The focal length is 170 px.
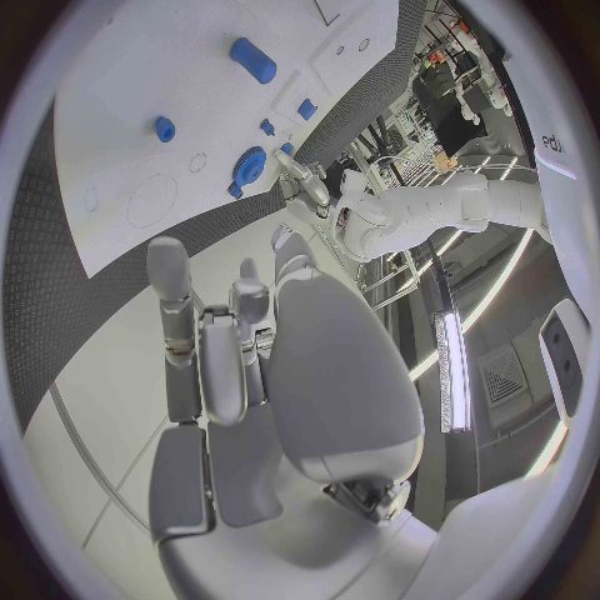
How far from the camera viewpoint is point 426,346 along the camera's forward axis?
76.49 inches

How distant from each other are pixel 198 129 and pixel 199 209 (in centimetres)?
13.3

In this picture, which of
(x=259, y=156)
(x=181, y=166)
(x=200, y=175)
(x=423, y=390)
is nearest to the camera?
(x=181, y=166)

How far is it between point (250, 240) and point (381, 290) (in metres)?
2.823

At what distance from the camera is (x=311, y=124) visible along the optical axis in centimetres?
26.5

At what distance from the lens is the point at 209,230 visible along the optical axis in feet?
1.116

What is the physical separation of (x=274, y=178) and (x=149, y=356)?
1.152 metres

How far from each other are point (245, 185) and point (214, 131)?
16.6cm

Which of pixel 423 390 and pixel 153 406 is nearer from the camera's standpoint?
pixel 153 406

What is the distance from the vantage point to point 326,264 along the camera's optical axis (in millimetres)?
1341

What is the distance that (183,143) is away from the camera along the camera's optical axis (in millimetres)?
120

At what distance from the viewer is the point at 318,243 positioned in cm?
138.2

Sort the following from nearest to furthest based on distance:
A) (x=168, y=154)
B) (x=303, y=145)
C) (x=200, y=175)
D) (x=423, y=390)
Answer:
(x=168, y=154)
(x=200, y=175)
(x=303, y=145)
(x=423, y=390)

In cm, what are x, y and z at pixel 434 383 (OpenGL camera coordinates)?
(188.0, -89.0, -170.3)

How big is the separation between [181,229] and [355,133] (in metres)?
0.625

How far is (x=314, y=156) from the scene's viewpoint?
1.465ft

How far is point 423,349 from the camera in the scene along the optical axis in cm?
197.5

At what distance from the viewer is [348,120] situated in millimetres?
356

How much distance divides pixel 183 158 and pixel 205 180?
6.3 centimetres

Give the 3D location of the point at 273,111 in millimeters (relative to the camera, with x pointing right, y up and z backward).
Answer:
(-29, 208, -176)

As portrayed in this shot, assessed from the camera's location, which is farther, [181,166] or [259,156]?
[259,156]

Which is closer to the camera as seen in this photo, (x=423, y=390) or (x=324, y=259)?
(x=324, y=259)

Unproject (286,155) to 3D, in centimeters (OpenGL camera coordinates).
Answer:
(-1.4, 22.0, -27.6)
